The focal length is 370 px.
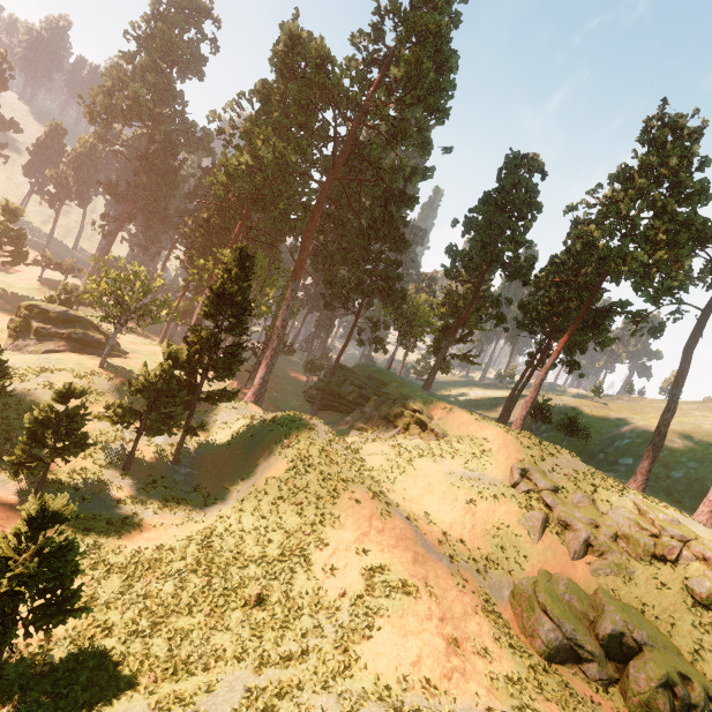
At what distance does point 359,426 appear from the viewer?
37.3 meters

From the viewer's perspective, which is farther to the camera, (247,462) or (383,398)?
(383,398)

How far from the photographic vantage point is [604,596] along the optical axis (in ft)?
64.8

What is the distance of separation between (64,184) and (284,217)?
57353 mm

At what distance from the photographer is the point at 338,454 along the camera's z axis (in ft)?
80.9

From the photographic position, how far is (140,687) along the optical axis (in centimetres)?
1154

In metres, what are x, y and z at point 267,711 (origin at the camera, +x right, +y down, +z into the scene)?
(-2.62, 10.53, 11.12)

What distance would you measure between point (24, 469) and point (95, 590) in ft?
22.8

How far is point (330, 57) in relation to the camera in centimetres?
3286

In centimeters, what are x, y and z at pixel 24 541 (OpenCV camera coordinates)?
(-994, 558, 1132)

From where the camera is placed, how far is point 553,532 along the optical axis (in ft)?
76.4

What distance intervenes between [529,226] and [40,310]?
161 feet

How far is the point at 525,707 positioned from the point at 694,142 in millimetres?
40908

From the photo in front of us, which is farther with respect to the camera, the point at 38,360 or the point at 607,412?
the point at 607,412

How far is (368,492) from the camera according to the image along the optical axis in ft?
72.6

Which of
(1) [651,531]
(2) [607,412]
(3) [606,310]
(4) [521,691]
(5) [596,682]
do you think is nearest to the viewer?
(4) [521,691]

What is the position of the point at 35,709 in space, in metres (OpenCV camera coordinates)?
(-9.02, 9.95, 10.67)

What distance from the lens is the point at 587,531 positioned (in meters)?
22.5

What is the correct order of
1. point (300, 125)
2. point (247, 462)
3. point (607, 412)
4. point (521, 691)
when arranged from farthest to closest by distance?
point (607, 412)
point (300, 125)
point (247, 462)
point (521, 691)

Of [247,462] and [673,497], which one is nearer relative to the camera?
[247,462]

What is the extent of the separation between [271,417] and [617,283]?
3416cm

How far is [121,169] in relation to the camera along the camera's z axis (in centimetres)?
7539

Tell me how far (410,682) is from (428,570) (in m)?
6.23
